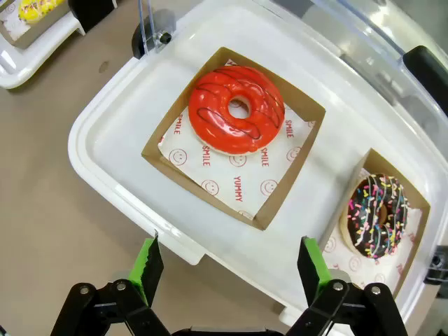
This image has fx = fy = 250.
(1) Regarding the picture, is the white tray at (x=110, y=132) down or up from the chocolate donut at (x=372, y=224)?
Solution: up
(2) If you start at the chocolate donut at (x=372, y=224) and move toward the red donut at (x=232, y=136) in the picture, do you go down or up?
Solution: up
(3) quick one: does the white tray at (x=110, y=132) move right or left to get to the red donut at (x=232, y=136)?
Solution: right
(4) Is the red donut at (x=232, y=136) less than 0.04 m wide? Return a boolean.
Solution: false
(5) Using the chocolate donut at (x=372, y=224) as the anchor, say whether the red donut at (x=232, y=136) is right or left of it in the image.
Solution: left
